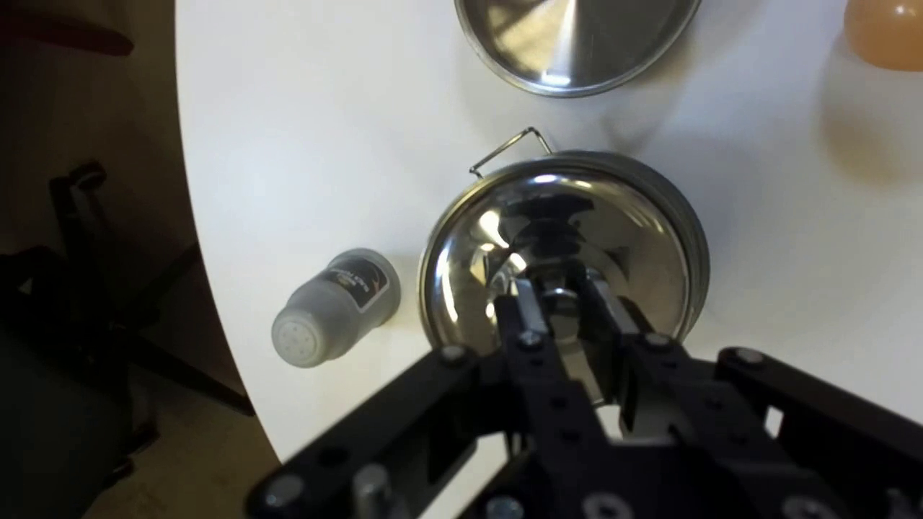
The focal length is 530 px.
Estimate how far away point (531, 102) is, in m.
0.252
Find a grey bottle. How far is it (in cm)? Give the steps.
Pixel: (344, 303)
Edge pixels: (311, 279), (359, 339)
Size in the image = sqrt((359 - 311)**2 + (339 - 279)**2) = 77 px
True size ~ 3.7 cm
Depth = focal length * true size / size in the image = 530 * 3.7 / 77 = 25.5 cm
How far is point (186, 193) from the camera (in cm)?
127.4
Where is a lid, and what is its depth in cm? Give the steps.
Pixel: (588, 199)
Edge pixels: (423, 261), (705, 238)
Size in the image = sqrt((705 - 423)**2 + (261 - 238)**2) = 283 px
True size ~ 9.5 cm
Depth = focal length * true size / size in the image = 530 * 9.5 / 283 = 17.8 cm
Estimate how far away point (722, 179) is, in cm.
23.7
